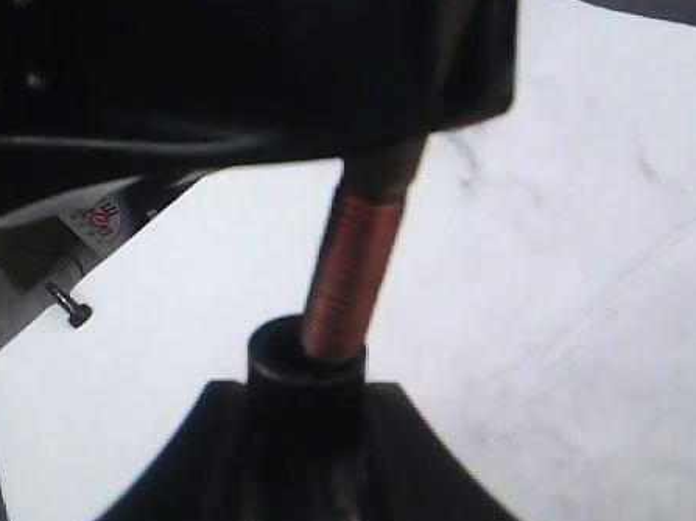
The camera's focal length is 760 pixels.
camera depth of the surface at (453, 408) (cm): 44
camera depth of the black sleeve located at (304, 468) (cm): 11
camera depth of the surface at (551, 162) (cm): 53
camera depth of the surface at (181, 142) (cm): 9
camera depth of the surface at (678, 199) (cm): 46
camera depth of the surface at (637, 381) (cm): 40
